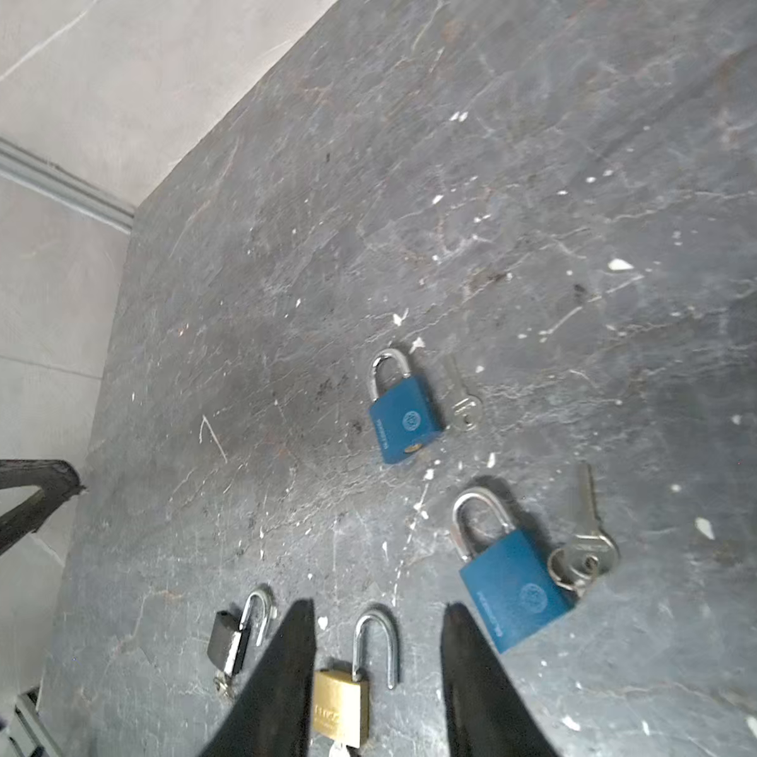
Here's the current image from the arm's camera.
Question: Which way do you shift the gripper sideways to widen the gap between it and the small black padlock at pixel (228, 639)?
Answer: right

Question: Hey, the gripper's getting a bit close to the brass padlock at pixel (340, 704) — which way should it scoot sideways to back off?
Answer: right

Question: Is a 20 cm forward movement of the gripper going to overshoot the small black padlock at pixel (228, 639) with the fingertips?
Answer: yes

